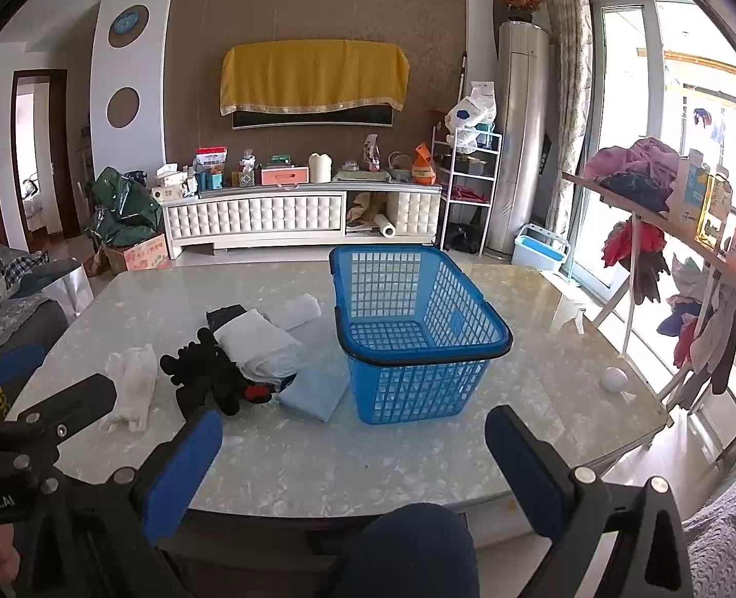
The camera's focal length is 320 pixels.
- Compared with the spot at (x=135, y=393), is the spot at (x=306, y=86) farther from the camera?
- Yes.
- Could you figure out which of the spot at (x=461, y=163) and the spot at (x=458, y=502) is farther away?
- The spot at (x=461, y=163).
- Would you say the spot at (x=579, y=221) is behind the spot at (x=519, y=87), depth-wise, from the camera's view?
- Yes.
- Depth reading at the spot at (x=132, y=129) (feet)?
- About 4.7 feet.
